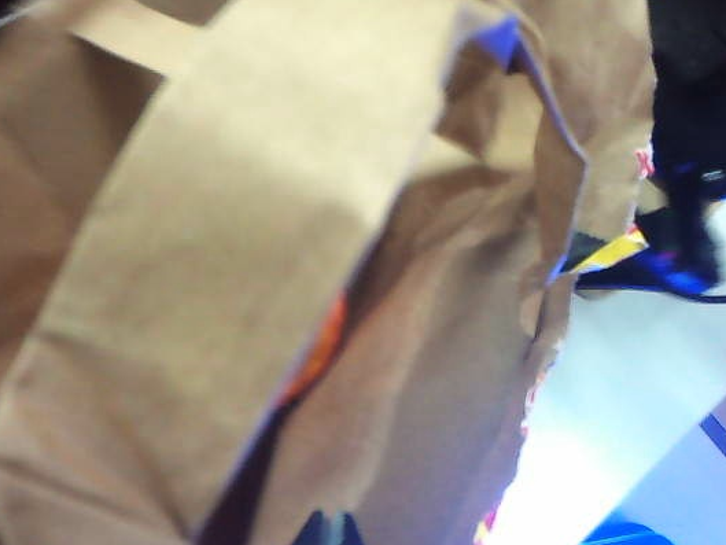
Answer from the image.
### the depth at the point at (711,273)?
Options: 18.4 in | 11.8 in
11.8 in

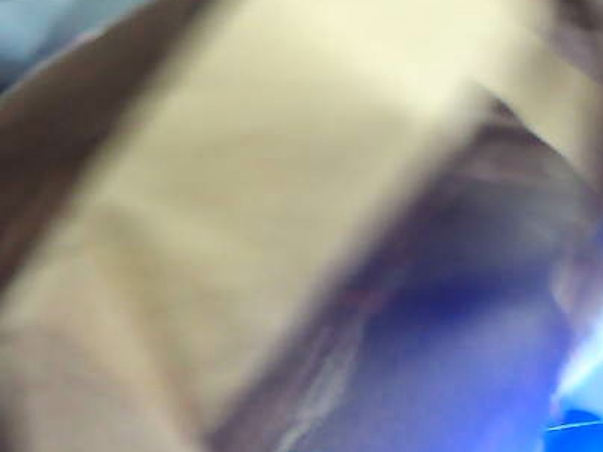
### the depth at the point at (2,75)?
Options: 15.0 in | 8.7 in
15.0 in

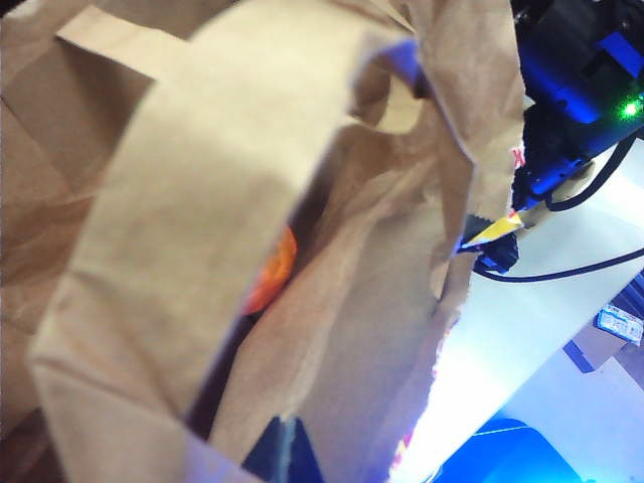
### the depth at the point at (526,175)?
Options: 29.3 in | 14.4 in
14.4 in

